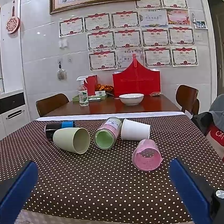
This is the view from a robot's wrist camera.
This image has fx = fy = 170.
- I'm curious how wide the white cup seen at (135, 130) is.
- ~2.4 inches
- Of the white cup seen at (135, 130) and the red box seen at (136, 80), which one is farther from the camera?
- the red box
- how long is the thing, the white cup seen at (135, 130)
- ~3.6 inches
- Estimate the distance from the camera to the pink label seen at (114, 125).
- ~21.0 inches
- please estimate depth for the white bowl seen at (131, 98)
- ~41.1 inches
